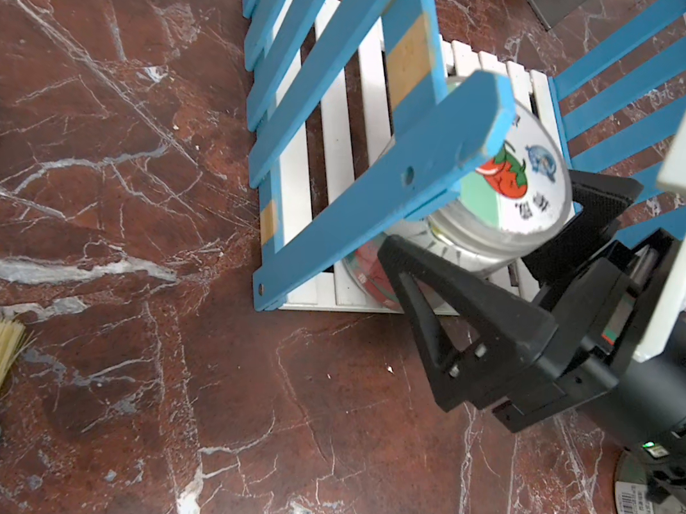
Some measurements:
1. Distance between the surface at [409, 75] and the surface at [366, 489] please
Measure in cm.
Around 20.2 cm.
2. The surface at [578, 317] is how far from the surface at [61, 278] in cm?
About 22.6 cm.
3. Which is nearer in depth, the surface at [366, 489] or the surface at [61, 278]?
The closer one is the surface at [61, 278].
4. How far from the camera would you say the surface at [666, 328] is in cm?
I'd say 16.9 cm.
5. Now find how far the surface at [481, 488] is from the surface at [141, 447]. Measure in cm.
Straight line: 21.5 cm.
6. The surface at [481, 488]: how much farther than the surface at [409, 75] in cm?
Around 13.6 cm deeper.
7. Find the distance between the surface at [578, 317] and the camera. Measure in cm.
The camera is 17.3 cm from the surface at [578, 317].
